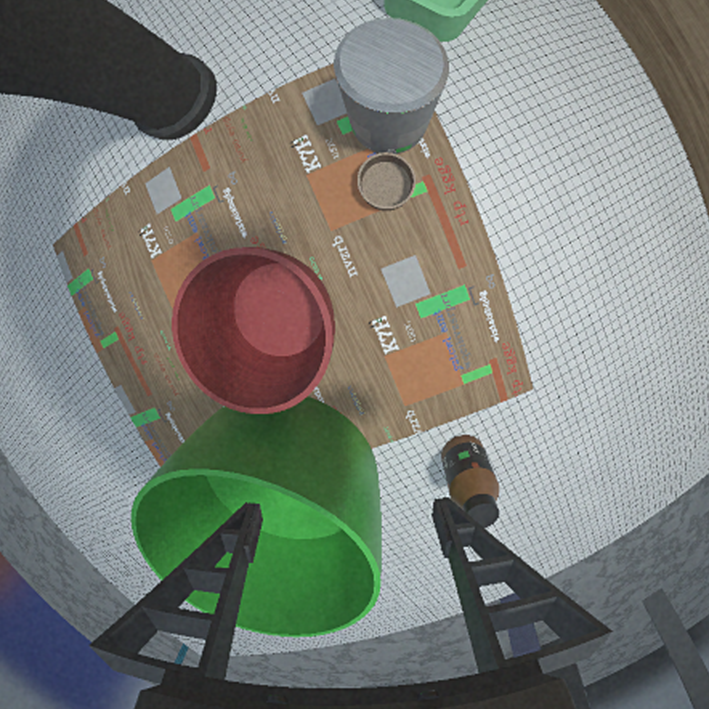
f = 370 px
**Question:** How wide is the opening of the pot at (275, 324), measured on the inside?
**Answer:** 11 cm

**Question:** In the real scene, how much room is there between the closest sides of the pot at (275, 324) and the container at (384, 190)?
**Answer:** 7 cm

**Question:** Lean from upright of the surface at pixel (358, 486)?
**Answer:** 1°

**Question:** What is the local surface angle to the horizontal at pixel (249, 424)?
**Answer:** 88°

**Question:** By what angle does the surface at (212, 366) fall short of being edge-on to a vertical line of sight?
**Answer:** 6°

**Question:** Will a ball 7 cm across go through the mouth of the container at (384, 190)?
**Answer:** no

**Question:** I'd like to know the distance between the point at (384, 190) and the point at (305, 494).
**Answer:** 25 cm

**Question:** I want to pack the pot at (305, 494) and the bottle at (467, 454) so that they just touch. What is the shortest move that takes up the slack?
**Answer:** 6 cm

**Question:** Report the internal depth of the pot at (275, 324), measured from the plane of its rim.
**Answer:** 8 cm

